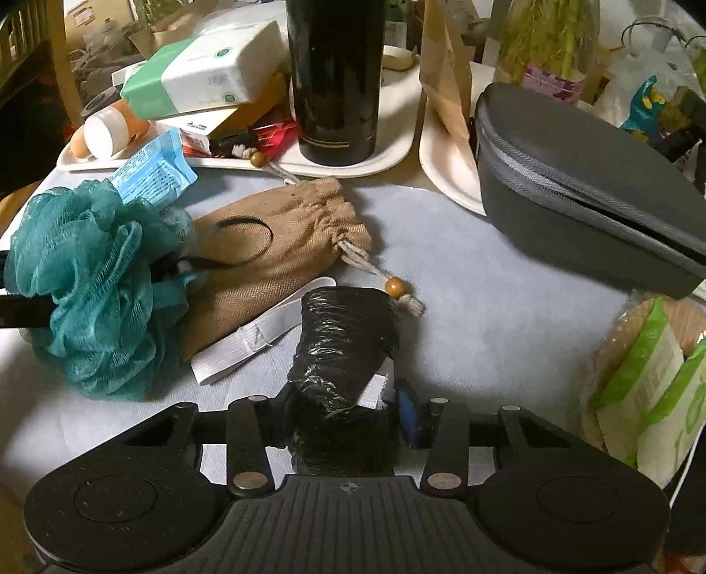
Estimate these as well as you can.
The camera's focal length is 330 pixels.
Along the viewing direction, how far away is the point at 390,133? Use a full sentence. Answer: The range from the camera to the point at 390,133 is 250 mm.
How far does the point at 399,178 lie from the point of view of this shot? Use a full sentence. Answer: From where the picture was taken, the point at 399,178 is about 233 mm away.
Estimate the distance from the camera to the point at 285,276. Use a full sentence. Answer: Seen from the camera, the point at 285,276 lies at a depth of 182 mm.
